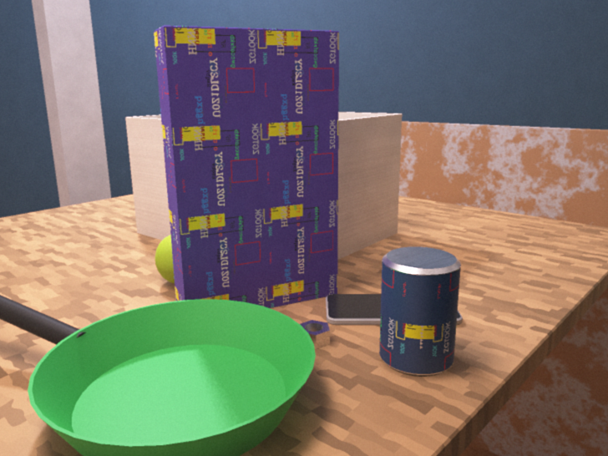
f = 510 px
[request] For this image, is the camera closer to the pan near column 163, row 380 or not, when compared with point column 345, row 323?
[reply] yes
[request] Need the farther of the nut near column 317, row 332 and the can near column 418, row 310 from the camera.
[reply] the nut
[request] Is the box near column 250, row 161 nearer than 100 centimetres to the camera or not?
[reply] yes
